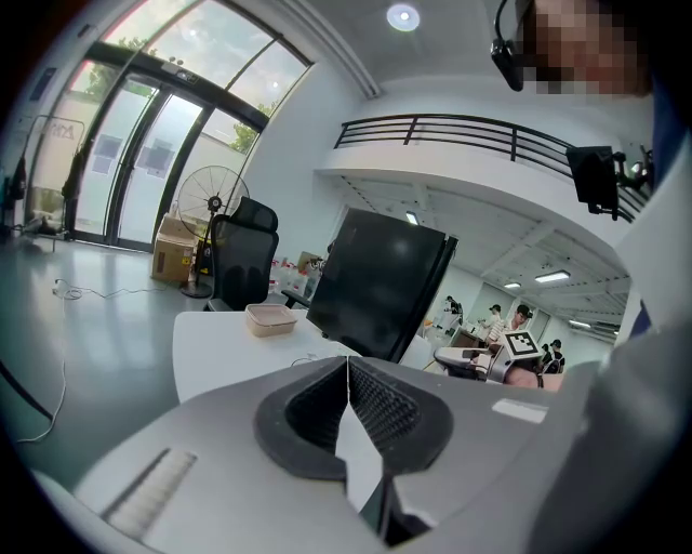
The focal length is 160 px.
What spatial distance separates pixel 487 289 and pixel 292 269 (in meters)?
5.686

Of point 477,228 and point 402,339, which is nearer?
point 402,339

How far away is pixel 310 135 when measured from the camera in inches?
97.36

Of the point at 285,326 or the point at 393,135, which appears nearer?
the point at 285,326

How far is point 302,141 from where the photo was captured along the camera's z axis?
2.423 meters

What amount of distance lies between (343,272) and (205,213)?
226.3cm

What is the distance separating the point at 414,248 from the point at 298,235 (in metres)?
3.088

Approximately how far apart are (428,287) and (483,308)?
575.2 cm

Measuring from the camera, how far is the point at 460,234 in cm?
329.8

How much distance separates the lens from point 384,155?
2043 mm

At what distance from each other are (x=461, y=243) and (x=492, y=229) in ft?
4.749

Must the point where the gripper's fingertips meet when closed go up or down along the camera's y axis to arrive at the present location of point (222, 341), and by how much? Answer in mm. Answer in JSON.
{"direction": "down", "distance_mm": 114}

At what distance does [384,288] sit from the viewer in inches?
19.07

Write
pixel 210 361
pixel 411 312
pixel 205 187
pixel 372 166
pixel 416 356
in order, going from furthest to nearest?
pixel 372 166 > pixel 205 187 > pixel 416 356 > pixel 411 312 > pixel 210 361

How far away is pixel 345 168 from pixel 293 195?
1.074 m

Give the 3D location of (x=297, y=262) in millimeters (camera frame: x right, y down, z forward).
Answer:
(-1008, -298, 3418)

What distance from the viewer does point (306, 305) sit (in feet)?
3.633

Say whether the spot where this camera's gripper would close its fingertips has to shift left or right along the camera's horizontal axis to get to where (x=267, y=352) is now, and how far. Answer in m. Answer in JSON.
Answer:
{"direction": "left", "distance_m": 0.216}

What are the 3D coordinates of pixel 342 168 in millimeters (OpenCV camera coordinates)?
(-44, -1853, 2496)

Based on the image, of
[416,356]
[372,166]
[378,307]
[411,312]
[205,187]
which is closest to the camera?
[411,312]

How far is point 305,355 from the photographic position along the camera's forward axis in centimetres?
44.6

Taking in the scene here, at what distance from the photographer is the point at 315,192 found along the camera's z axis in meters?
3.084

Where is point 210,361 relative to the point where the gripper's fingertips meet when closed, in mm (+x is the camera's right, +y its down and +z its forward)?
(-301, 134, 161)

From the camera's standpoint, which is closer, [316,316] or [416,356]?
[316,316]

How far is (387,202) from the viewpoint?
3.669 meters

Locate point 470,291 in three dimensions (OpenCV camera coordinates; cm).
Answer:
(413.8, 50.5, 456.9)

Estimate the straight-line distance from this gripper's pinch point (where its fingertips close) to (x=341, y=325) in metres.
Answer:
0.457
